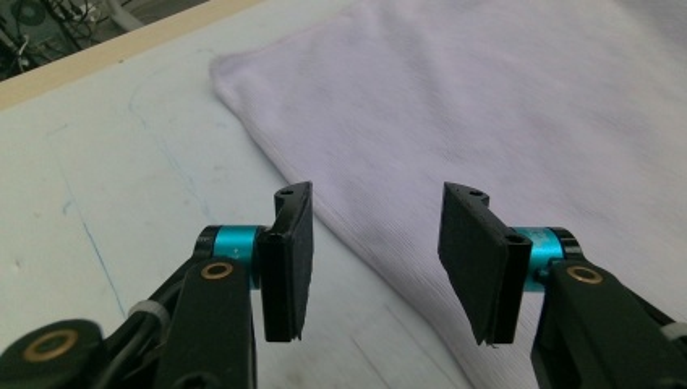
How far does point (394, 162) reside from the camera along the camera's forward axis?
0.637 feet

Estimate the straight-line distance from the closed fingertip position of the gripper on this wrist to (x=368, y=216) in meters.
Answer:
0.063

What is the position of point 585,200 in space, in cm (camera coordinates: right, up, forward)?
(12.2, -0.3, 17.4)

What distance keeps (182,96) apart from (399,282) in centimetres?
18.8

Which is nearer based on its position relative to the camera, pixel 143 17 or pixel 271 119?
pixel 271 119

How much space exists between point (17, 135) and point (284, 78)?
0.574ft

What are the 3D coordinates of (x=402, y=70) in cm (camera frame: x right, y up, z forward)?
(4.2, 8.4, 24.0)

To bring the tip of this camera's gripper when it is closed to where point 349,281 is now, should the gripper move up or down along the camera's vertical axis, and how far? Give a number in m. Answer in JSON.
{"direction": "down", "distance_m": 0.032}

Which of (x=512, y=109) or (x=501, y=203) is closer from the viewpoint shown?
(x=501, y=203)

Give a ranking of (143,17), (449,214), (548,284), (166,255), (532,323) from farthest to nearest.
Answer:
(143,17) → (166,255) → (532,323) → (449,214) → (548,284)

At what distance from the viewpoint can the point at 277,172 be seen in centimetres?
19.4

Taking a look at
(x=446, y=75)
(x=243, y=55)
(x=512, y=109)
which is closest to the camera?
(x=512, y=109)

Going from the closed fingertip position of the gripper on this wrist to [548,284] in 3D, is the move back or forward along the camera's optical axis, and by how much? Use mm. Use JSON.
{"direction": "back", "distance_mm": 42}

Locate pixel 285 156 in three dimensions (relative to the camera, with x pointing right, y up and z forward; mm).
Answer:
(-32, 21, 200)

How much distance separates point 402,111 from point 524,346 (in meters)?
0.141

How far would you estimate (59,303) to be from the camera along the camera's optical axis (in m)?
0.157

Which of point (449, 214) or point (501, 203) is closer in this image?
point (449, 214)

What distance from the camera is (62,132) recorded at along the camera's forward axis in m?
0.223

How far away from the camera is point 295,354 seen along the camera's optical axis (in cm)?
14.0

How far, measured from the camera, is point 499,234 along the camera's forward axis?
0.076 m

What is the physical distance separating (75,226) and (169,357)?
17.5cm

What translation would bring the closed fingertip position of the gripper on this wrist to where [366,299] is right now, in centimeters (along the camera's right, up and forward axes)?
(0.0, -3.9, 3.9)

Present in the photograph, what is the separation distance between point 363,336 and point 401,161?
9.5cm

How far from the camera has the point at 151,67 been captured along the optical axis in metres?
0.257

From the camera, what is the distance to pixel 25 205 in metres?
0.191

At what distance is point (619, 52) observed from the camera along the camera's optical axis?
243 millimetres

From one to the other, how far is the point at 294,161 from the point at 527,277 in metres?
0.144
